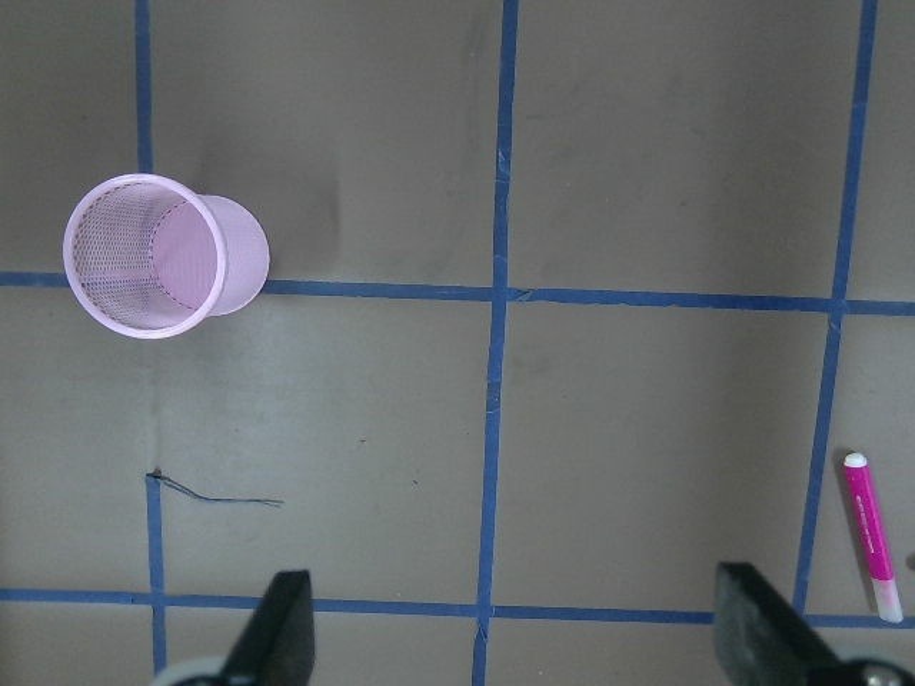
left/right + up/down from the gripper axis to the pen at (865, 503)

Right by 28.0 cm, down by 9.4 cm.

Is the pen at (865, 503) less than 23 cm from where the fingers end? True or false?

False.

